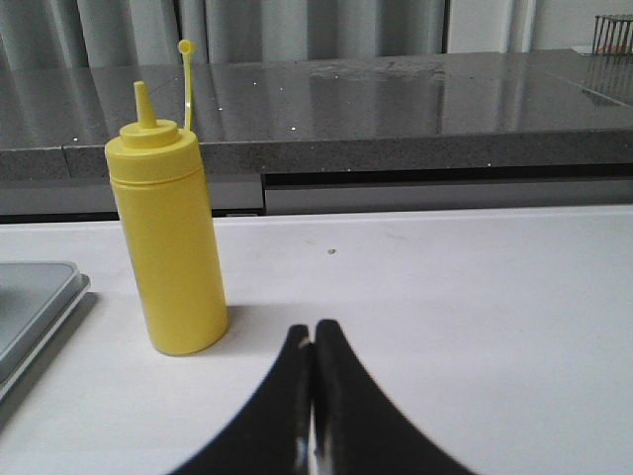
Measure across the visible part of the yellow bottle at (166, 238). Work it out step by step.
True size ~ 18.9 cm
Endpoints: (148, 91), (181, 353)
Size in pixels = sqrt((181 - 148)**2 + (353 - 91)**2) = 264 px
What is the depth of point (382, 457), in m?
0.064
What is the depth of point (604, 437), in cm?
28.8
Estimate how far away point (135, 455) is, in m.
0.295
